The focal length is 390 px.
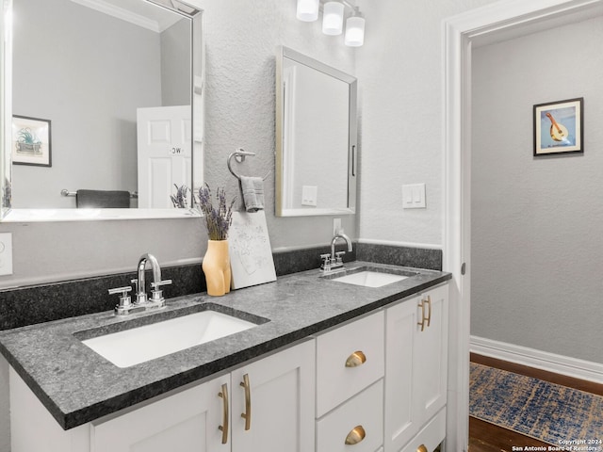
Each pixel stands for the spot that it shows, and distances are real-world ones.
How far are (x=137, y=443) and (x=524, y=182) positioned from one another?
291 centimetres

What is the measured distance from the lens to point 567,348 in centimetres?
266

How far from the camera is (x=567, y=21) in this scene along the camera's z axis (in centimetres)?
253

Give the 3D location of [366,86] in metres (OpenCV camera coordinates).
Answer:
(0.36, -0.77, 2.17)

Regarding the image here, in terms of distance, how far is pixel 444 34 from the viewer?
1.86 meters

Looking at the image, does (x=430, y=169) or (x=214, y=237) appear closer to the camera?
(x=214, y=237)

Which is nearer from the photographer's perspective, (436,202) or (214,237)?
(214,237)

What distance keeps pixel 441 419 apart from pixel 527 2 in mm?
1873

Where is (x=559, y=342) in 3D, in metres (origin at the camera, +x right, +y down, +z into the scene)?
(1.77, 0.80, 2.70)

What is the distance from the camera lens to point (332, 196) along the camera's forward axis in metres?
2.06

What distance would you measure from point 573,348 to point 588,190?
106 cm

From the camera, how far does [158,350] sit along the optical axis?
1130mm

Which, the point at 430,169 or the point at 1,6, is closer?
the point at 1,6

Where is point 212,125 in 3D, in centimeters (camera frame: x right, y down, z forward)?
(-34, -38, 150)

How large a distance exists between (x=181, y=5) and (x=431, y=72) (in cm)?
119

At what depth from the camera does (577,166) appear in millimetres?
2584

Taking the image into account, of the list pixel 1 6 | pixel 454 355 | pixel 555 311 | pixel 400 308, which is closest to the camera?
pixel 1 6

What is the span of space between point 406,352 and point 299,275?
0.56 m

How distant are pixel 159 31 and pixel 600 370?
314 cm

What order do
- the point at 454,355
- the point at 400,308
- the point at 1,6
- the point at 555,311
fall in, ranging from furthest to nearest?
the point at 555,311 → the point at 454,355 → the point at 400,308 → the point at 1,6

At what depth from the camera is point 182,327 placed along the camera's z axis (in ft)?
3.94

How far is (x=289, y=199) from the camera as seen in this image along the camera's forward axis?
1.83 m

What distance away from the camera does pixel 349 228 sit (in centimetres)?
218
